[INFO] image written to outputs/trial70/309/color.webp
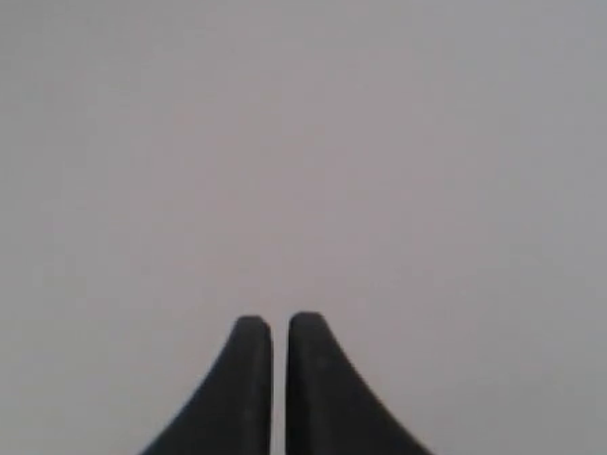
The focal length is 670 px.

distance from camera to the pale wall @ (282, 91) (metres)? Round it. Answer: Approximately 0.60 m.
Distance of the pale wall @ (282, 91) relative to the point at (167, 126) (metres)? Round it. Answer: Approximately 0.11 m.
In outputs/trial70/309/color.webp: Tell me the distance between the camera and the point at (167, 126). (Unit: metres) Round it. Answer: Approximately 0.61 m.
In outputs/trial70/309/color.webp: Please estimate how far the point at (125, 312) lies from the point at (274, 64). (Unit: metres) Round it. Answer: Approximately 0.32 m.
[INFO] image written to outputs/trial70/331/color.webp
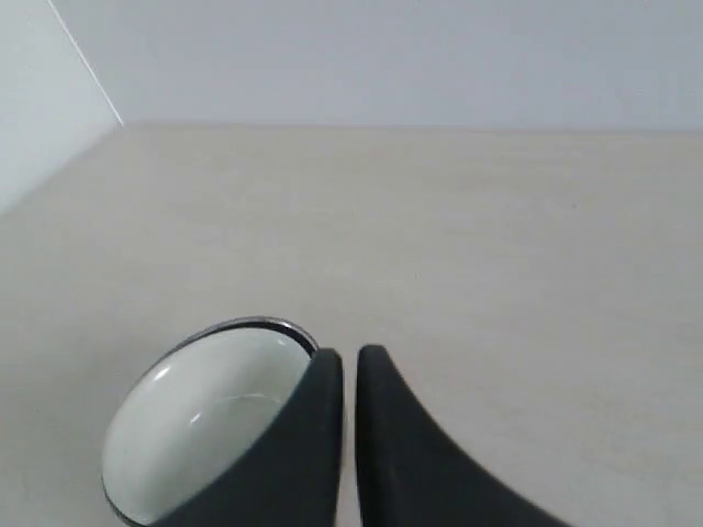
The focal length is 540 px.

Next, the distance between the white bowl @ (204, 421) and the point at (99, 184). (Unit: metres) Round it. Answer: Approximately 0.61 m.
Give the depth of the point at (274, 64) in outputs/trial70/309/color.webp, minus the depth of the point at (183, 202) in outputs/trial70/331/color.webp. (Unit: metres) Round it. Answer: -0.14 m.
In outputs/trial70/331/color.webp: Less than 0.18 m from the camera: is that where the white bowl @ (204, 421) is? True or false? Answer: False.
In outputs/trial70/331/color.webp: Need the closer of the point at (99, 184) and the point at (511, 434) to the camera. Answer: The point at (511, 434).
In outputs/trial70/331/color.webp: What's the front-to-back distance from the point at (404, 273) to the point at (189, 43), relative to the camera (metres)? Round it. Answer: Approximately 0.21 m.
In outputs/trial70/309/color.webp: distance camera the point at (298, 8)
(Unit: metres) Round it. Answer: Approximately 0.56 m.
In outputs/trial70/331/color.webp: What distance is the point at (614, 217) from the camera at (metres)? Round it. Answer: Approximately 0.48 m.
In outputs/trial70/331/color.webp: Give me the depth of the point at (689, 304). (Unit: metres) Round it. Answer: Approximately 0.38 m.
